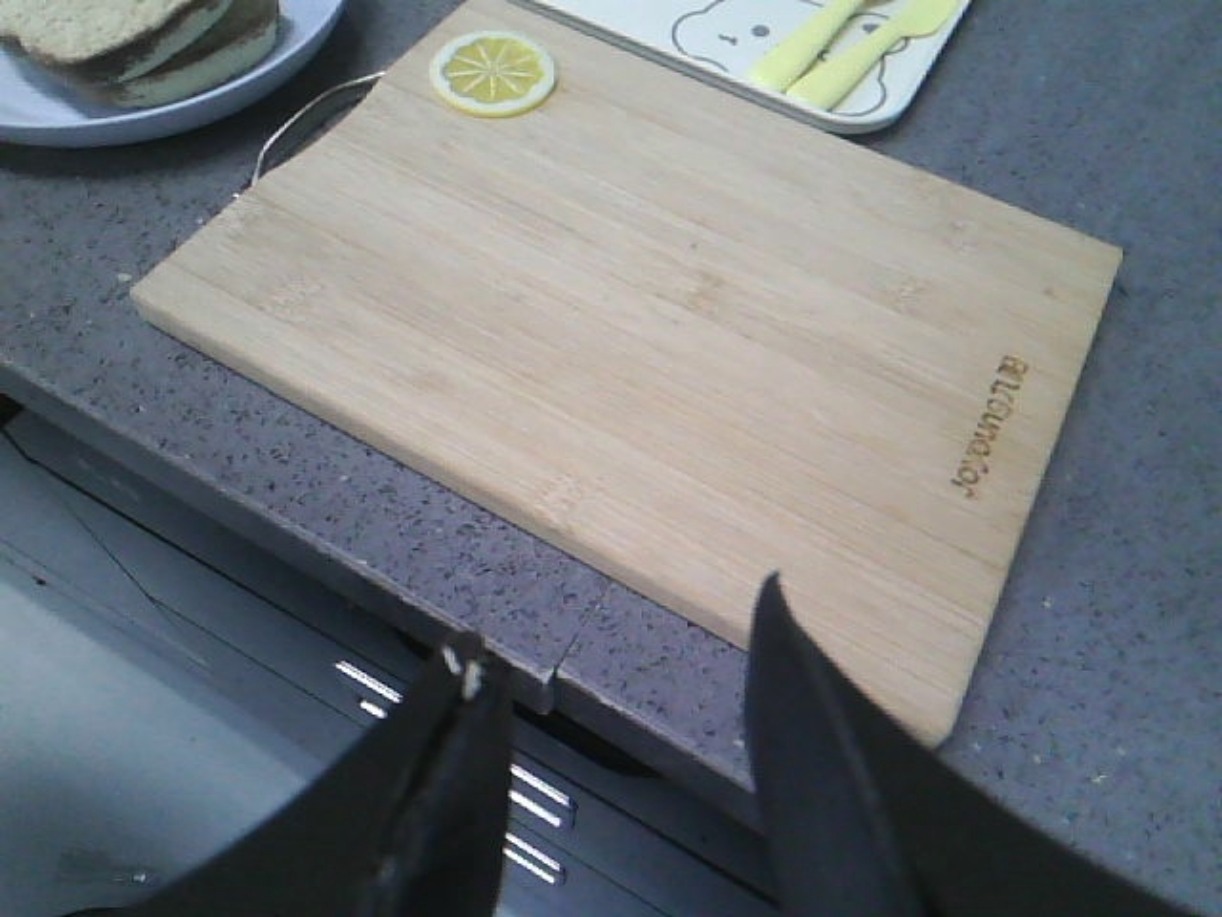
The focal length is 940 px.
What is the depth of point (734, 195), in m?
0.41
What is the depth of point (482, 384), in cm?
34.8
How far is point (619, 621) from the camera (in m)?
0.32
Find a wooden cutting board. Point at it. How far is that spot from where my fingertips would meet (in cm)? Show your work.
Where the fingertips would meet: at (629, 694), depth ~ 11.7 cm
Wooden cutting board: at (650, 325), depth ~ 36.7 cm
Forward = object depth - fingertip depth = 36.7 - 11.7 = 25.0 cm
Right of the fingertips ~ 1.5 cm
Down from the fingertips ~ -7.5 cm
Total distance = sqrt(forward**2 + right**2 + down**2) = sqrt(25.0**2 + 1.5**2 + (-7.5)**2) = 26.1 cm
